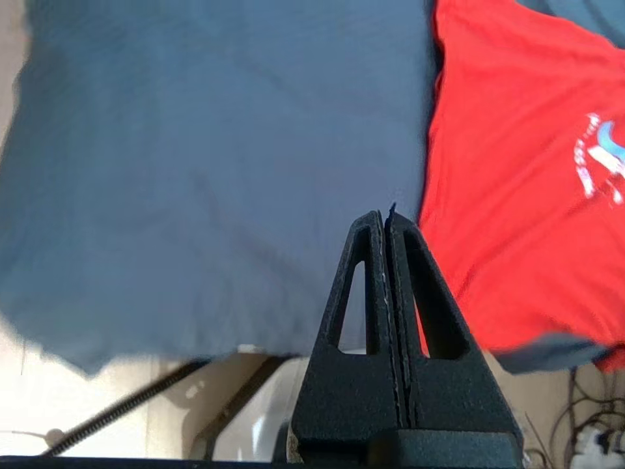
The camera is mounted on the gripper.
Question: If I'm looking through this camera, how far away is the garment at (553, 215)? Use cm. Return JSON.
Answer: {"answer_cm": 41.8}

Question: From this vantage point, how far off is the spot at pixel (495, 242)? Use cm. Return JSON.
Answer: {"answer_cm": 39.5}

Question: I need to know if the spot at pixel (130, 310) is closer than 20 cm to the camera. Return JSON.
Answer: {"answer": false}

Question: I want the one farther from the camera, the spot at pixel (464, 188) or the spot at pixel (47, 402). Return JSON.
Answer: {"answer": "spot at pixel (47, 402)"}

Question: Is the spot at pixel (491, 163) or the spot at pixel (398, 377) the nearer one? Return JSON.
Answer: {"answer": "spot at pixel (398, 377)"}

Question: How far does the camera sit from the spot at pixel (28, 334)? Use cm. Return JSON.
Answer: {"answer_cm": 32.6}

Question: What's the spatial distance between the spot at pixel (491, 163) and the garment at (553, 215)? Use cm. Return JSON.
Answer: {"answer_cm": 9.4}

